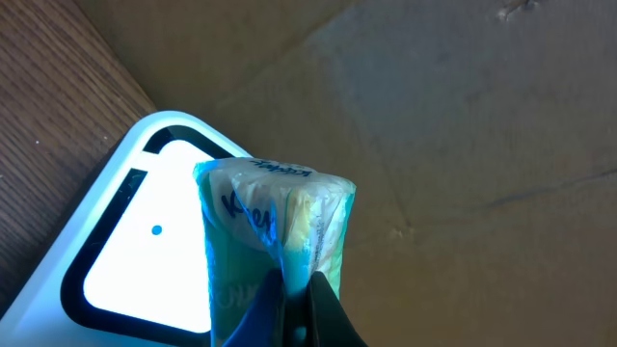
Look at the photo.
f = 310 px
the surface at (459, 115) z distance from camera (cm): 17.4
the surface at (16, 111) depth estimate (cm): 16.9
est. distance the surface at (271, 324) to the surface at (592, 153) (cm): 18.5
depth reading for the surface at (252, 216) (cm): 9.1
camera-to-surface at (355, 101) distance (cm): 19.3
foreground pick, the surface at (271, 324) vs the surface at (592, 153): surface at (271, 324)
dist the surface at (355, 101) to the surface at (459, 115) (cm): 6.0
